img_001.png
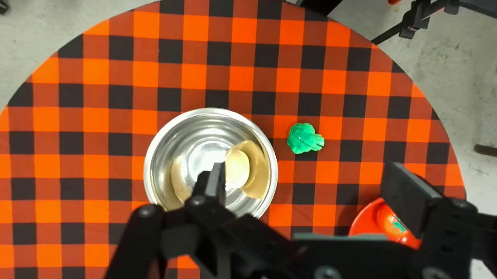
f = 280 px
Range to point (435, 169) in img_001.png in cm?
53.1 centimetres.

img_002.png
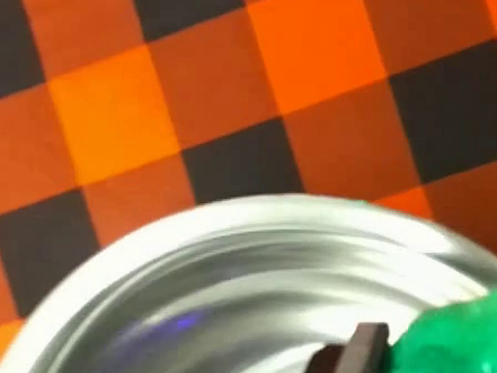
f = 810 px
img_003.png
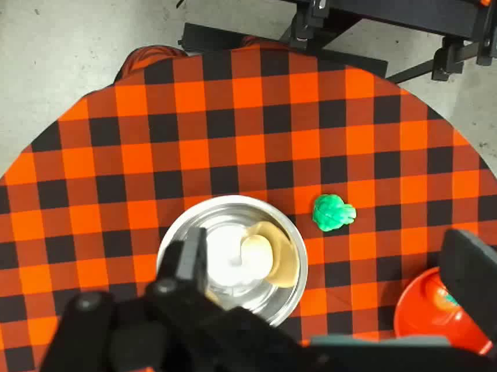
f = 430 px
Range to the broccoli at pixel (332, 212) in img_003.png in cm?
62.0 centimetres.

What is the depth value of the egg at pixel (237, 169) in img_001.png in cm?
46.8 centimetres.

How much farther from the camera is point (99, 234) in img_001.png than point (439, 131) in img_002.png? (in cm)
21.9 centimetres.

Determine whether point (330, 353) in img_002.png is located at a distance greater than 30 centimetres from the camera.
No.

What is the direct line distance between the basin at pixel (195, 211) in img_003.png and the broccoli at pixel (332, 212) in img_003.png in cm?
20.1 centimetres.

